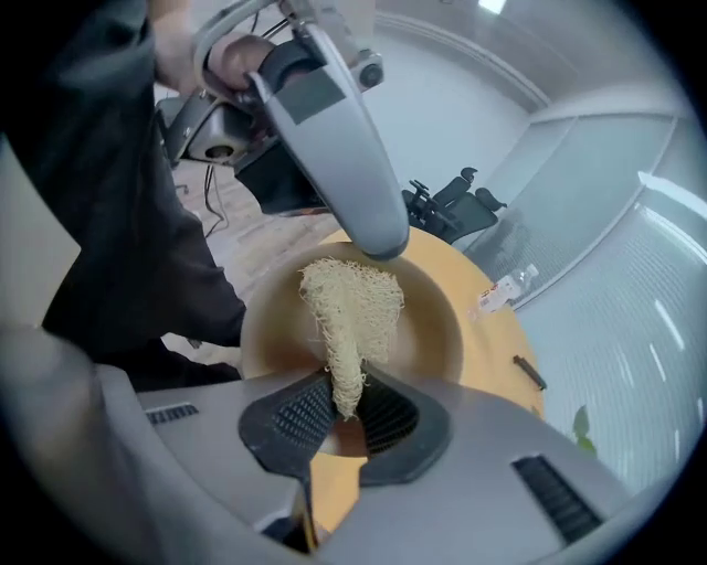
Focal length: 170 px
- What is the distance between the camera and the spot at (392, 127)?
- 228.6 centimetres.
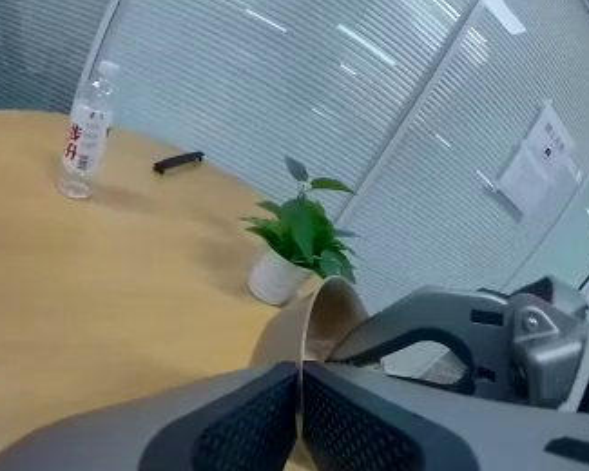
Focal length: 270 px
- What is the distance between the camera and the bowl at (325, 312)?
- 16.8 centimetres.
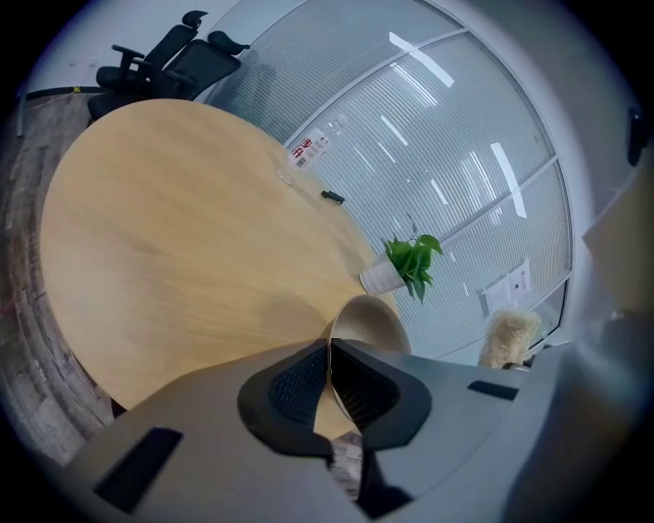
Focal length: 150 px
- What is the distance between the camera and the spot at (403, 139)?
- 69.6 centimetres.
